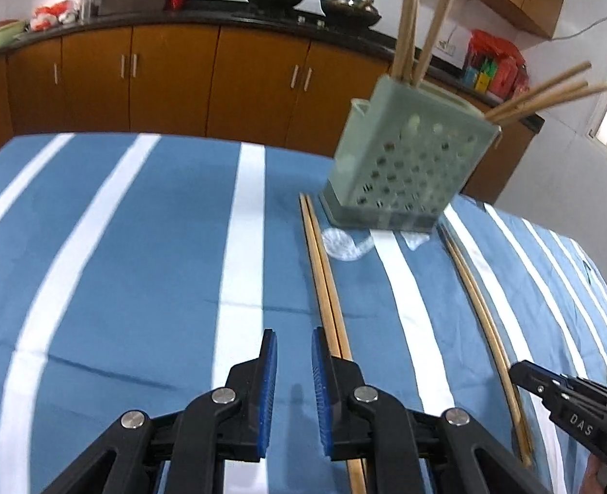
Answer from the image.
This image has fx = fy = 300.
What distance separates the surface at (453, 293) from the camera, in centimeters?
25.5 centimeters
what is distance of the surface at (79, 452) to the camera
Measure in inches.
3.6 inches
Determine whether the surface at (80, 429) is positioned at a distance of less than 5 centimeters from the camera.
No
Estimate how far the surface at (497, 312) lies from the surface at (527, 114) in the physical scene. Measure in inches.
7.7 inches
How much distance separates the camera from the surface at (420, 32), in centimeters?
146.8 centimeters
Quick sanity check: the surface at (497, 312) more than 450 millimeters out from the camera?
No
